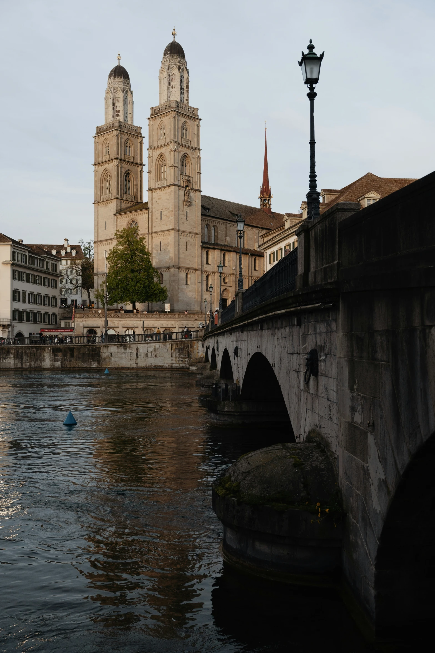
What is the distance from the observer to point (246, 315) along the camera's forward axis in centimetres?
1560

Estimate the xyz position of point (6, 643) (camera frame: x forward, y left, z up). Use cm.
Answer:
(667, 226, -341)

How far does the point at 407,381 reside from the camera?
4.92 meters

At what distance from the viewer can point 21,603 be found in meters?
7.69

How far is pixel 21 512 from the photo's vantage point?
11.5 meters

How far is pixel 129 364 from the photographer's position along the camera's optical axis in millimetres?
67062

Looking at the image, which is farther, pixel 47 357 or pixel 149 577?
pixel 47 357

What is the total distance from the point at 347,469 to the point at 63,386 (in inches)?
1501

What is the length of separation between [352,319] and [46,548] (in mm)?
6145

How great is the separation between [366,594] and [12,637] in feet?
12.7

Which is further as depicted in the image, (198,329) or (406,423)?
(198,329)

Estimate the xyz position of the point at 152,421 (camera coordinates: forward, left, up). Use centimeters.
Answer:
(2492, 260, -380)

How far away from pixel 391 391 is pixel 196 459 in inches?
465

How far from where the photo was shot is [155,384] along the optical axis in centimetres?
4516

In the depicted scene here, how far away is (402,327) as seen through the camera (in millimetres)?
5023

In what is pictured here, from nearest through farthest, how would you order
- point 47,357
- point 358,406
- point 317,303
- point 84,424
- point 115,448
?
1. point 358,406
2. point 317,303
3. point 115,448
4. point 84,424
5. point 47,357

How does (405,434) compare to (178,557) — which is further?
(178,557)

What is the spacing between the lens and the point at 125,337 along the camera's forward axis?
70188 mm

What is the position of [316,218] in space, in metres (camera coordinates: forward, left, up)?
(8.37, -1.33, 1.46)

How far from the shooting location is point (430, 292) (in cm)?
443

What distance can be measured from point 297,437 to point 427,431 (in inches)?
203

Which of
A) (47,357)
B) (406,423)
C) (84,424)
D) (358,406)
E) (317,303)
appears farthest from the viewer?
(47,357)

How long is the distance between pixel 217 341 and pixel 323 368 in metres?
24.0
